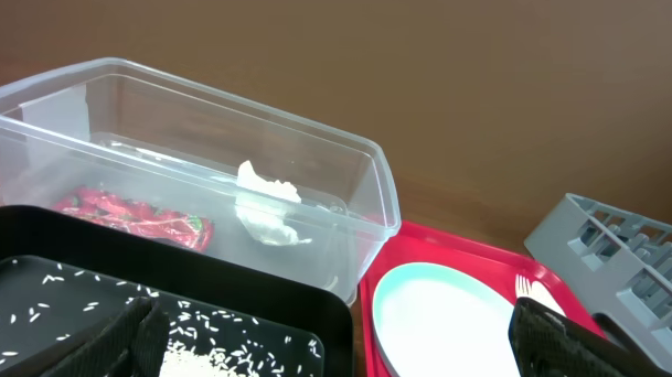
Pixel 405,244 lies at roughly 18.0 inches from the camera.
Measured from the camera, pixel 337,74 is 22.2 inches away.
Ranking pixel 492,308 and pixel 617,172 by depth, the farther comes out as pixel 617,172.
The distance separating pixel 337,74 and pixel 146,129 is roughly 11.4 inches.
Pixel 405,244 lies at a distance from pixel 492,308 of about 4.9 inches.
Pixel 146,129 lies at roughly 16.4 inches from the camera.
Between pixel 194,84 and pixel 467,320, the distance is 15.2 inches.
